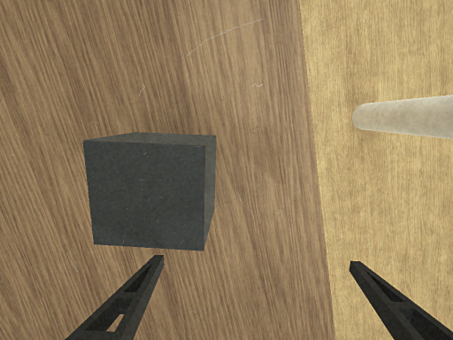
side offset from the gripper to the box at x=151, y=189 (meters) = 0.056 left
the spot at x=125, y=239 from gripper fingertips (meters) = 0.075
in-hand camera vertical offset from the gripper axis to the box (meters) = 0.035 up
